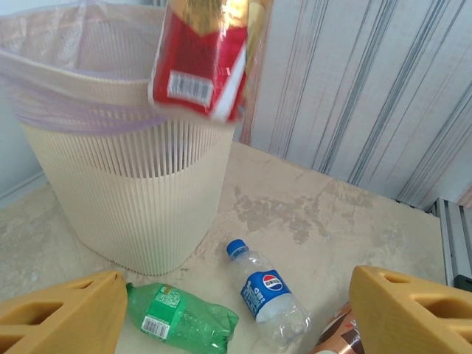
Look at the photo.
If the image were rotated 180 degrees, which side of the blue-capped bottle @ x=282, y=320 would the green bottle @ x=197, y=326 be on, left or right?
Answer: right
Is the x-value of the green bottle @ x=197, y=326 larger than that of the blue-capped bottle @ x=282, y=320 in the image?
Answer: no
